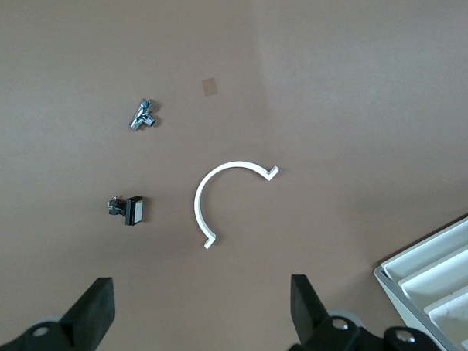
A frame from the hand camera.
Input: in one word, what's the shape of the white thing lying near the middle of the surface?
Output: curved
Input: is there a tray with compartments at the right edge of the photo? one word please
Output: yes
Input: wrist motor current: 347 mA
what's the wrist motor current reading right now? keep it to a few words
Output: 347 mA
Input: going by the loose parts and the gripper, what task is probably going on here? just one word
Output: sorting
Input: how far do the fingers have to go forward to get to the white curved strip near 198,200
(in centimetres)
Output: 38.4
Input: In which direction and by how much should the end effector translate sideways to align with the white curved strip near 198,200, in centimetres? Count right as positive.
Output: -3.5
